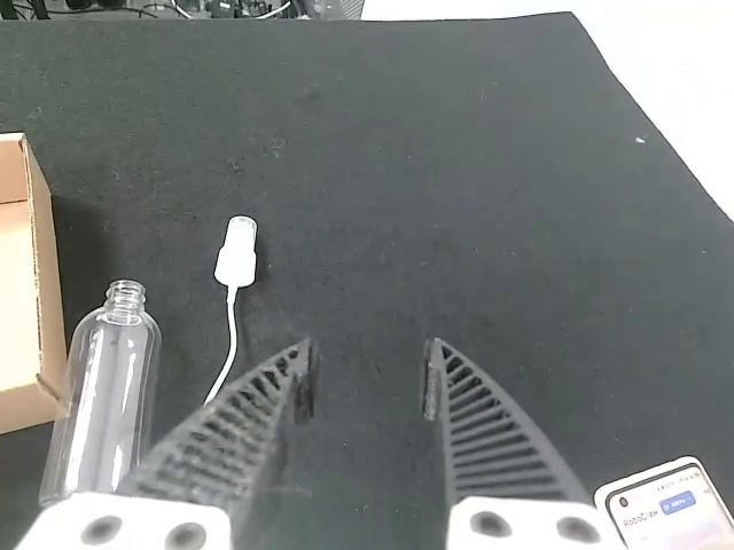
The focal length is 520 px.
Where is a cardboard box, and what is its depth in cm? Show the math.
Location: (21, 300)
Edges: (32, 154), (32, 424)
Size in pixels = 424 - 154 = 270 px
Real size: about 15.0 cm
Distance from the camera = focal length * real size / size in pixels = 520 * 15.0 / 270 = 28.9 cm
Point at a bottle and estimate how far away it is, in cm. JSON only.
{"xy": [100, 435], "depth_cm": 23.1}
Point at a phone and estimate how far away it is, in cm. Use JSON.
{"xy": [669, 507], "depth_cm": 27.5}
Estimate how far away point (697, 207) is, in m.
0.392
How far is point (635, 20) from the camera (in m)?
0.496
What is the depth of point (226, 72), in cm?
39.9
